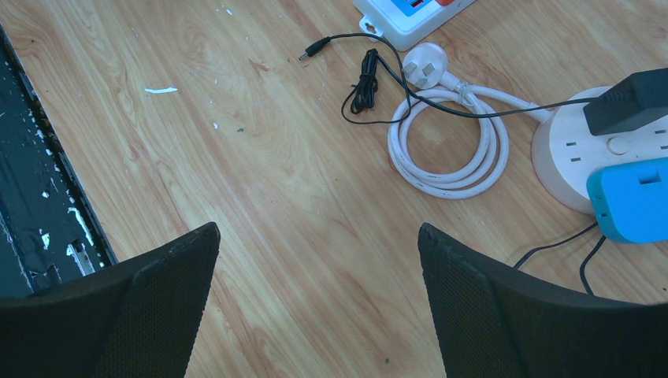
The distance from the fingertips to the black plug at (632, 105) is 229 millimeters.
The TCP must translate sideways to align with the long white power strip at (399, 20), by 65 millimeters to the right.
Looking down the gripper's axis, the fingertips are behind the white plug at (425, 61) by 184 millimeters.
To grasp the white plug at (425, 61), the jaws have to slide right.
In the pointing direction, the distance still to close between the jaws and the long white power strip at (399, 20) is 221 millimeters.
